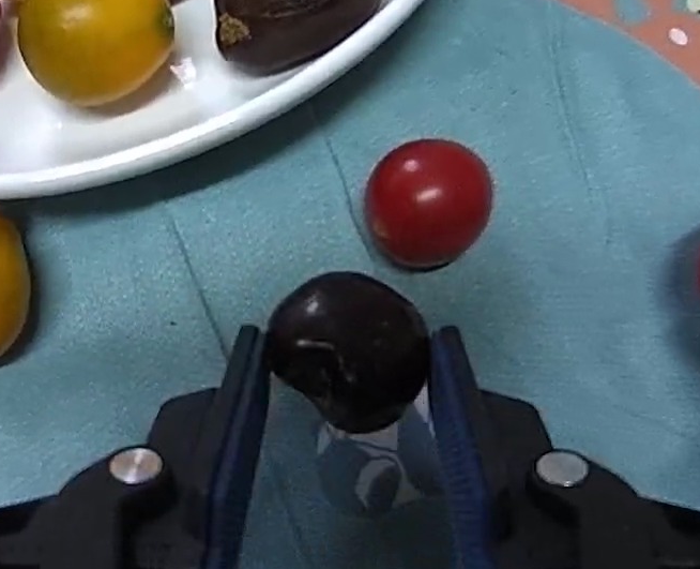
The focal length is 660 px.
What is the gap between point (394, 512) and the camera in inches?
5.89

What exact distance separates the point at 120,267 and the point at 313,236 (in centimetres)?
5.0

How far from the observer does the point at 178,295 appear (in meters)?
0.16

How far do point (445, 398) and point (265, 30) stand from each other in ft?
0.33

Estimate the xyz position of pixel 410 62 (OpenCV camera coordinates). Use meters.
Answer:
(0.018, -0.063, 0.181)

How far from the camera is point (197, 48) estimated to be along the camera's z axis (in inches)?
6.91

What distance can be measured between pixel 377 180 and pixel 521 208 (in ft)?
0.15

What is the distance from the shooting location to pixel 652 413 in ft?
0.52

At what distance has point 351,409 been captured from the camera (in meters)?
0.12

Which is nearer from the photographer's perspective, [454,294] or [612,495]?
[612,495]

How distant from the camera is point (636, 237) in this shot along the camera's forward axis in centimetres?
17.3

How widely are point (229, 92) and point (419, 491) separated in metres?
0.11

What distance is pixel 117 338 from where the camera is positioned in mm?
158

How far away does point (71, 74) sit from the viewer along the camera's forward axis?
0.14 m

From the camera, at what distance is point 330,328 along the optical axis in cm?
12.1

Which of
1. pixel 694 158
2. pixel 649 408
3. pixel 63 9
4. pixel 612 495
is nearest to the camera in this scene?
pixel 612 495

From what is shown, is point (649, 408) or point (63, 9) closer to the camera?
point (63, 9)

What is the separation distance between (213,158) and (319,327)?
0.07 m

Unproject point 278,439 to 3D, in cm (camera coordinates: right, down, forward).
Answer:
(-1.7, 3.7, 15.4)

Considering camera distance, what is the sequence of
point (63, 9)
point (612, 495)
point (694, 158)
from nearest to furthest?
point (612, 495) < point (63, 9) < point (694, 158)

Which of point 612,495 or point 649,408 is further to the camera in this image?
point 649,408

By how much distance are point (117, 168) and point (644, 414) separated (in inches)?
5.59

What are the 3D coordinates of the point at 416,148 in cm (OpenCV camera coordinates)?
(1.6, -3.2, 15.1)
